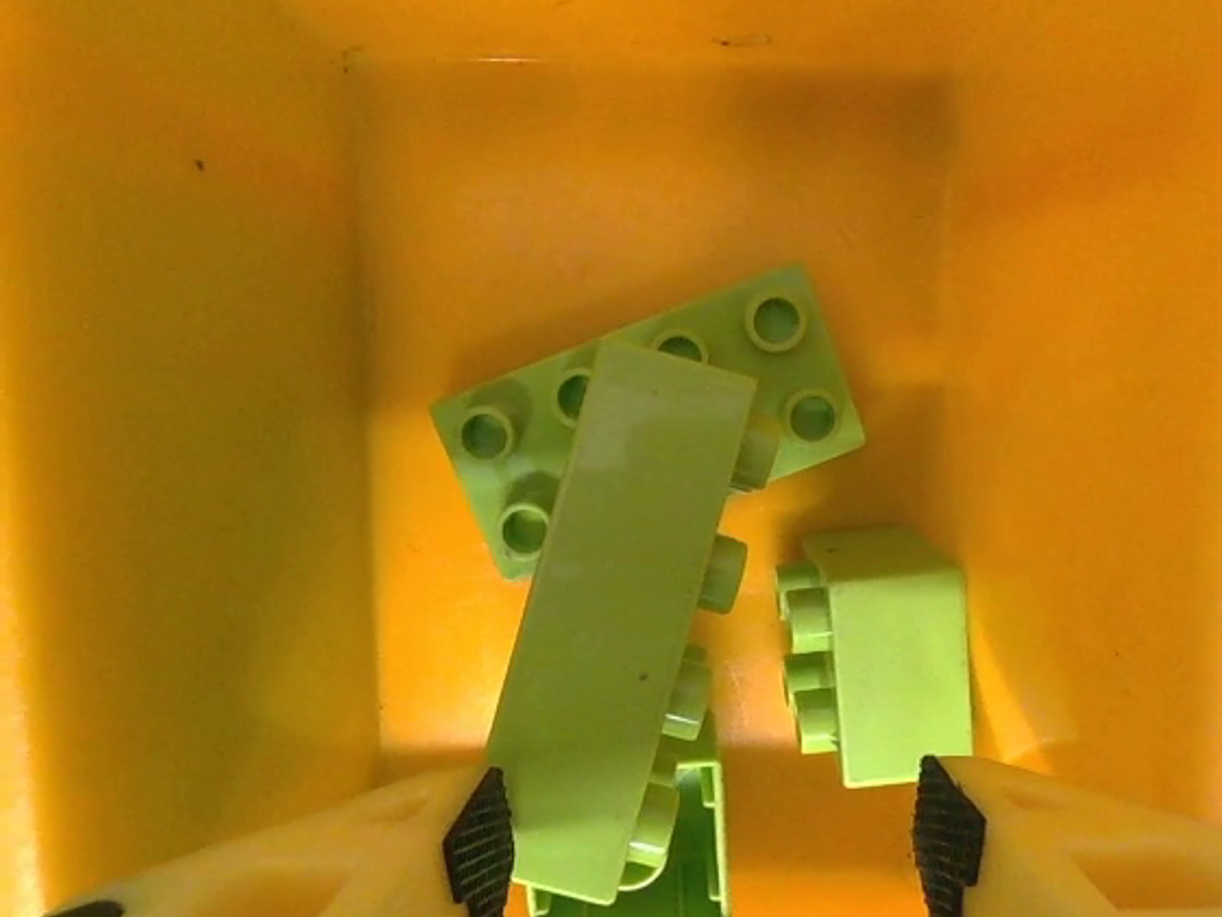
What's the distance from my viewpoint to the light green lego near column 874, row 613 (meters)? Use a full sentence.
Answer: Seen from the camera, the light green lego near column 874, row 613 lies at a depth of 0.118 m.
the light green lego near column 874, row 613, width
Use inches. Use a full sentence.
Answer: To grasp the light green lego near column 874, row 613, the gripper must open about 1.0 in.
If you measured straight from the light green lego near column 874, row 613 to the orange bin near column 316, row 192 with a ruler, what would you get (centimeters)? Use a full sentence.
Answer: The vector from the light green lego near column 874, row 613 to the orange bin near column 316, row 192 has a length of 10.1 cm.
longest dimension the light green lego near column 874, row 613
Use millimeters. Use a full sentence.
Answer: The longest visible dimension of the light green lego near column 874, row 613 is 40 mm.
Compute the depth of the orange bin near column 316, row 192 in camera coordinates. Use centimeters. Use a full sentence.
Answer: Looking through the camera, the orange bin near column 316, row 192 is about 12.3 cm away.
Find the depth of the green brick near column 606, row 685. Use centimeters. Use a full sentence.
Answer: The range from the camera to the green brick near column 606, row 685 is 10.1 cm.
